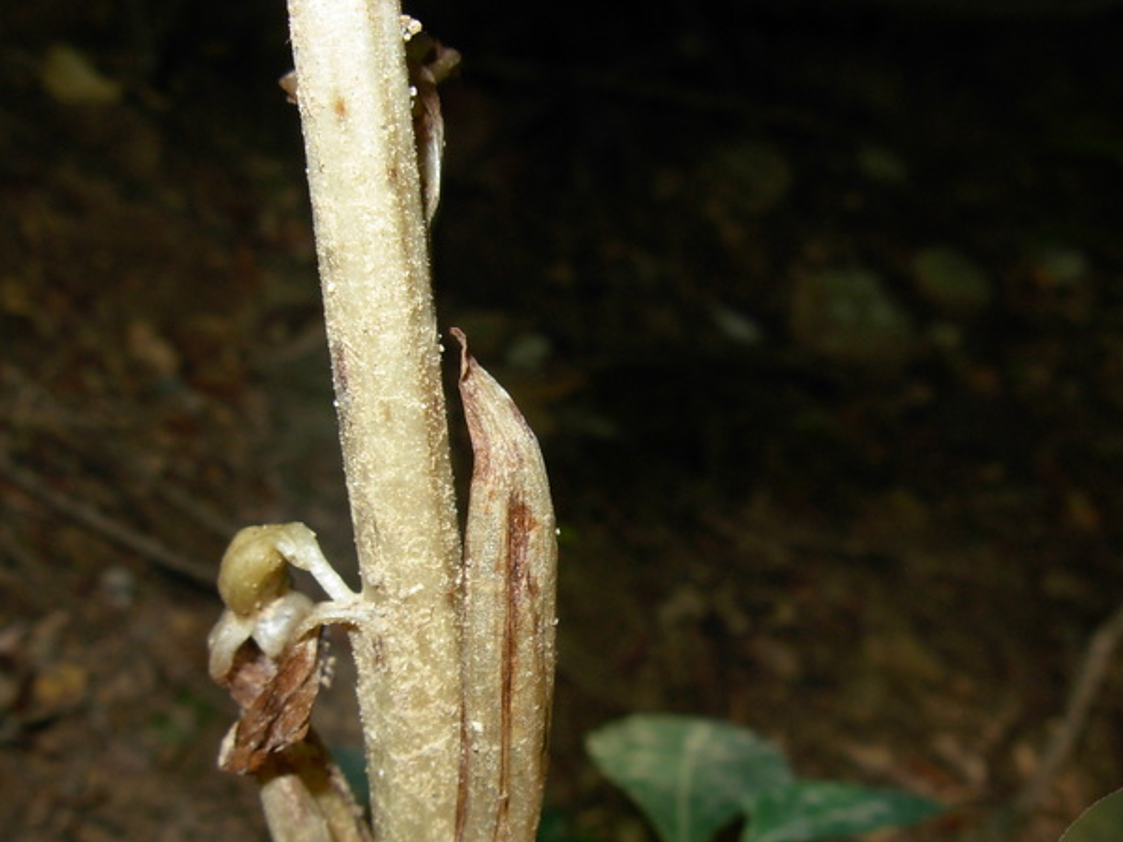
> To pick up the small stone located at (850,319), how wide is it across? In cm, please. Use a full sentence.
To fit around the small stone located at (850,319), the fingers should spread 2.4 cm.
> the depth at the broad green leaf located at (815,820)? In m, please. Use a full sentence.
The z-distance from the camera to the broad green leaf located at (815,820) is 0.216 m.
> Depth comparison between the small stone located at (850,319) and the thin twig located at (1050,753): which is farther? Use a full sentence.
Measured from the camera, the farther of the small stone located at (850,319) and the thin twig located at (1050,753) is the small stone.
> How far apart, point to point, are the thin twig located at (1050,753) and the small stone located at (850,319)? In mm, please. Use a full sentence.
The distance separating the thin twig located at (1050,753) and the small stone located at (850,319) is roughly 131 mm.
